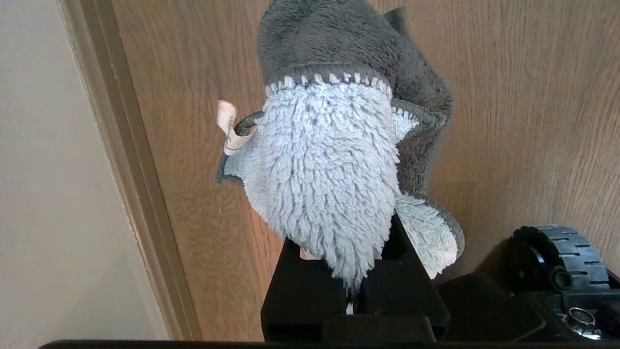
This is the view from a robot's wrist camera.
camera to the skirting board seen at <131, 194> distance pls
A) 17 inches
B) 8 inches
A
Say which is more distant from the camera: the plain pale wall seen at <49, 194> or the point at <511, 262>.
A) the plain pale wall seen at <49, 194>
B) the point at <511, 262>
B
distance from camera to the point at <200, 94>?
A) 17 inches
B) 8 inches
A
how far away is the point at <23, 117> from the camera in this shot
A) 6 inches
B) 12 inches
B
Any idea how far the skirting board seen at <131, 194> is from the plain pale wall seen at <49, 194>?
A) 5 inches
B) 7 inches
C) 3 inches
A
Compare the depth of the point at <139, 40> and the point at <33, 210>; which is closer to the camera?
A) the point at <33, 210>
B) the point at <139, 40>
A
